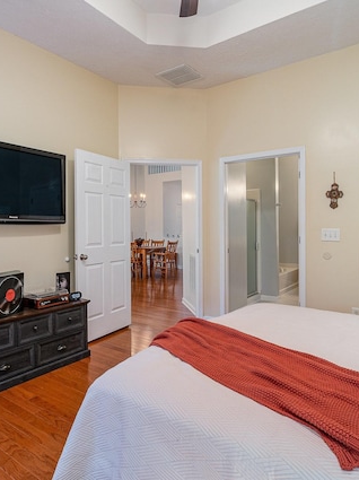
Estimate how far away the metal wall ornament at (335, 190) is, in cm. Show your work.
Edge pixels: (334, 172), (333, 209)
Real size ≈ 37.5 cm
Apparent size = √((334 − 333)² + (209 − 172)²) = 37 px
Focal length ≈ 340 px
Depth = focal length × real size / apparent size = 340 × 37.5 / 37 = 344.6 cm
